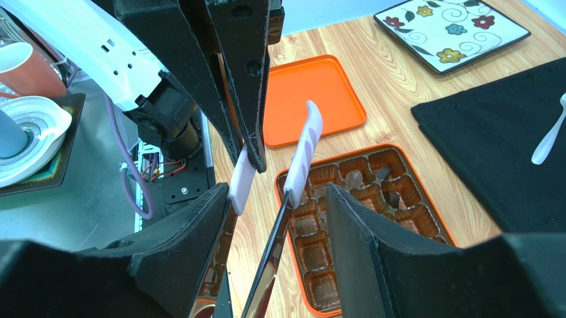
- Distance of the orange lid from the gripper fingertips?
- 0.442 m
